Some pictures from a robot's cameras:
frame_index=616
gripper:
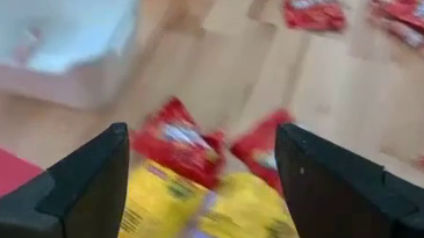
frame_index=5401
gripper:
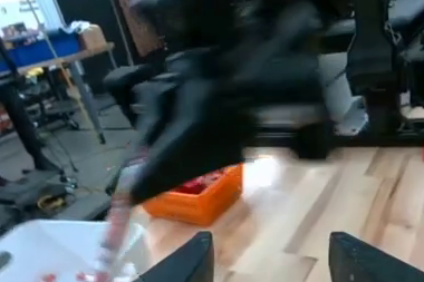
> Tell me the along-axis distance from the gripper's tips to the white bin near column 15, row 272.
0.269 meters
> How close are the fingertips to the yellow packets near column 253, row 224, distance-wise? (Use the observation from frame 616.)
0.218 meters
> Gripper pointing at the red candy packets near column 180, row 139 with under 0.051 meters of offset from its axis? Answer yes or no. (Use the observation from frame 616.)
no
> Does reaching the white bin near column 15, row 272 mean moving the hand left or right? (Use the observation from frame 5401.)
left
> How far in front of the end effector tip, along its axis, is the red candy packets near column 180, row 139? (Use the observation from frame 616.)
0.202 meters
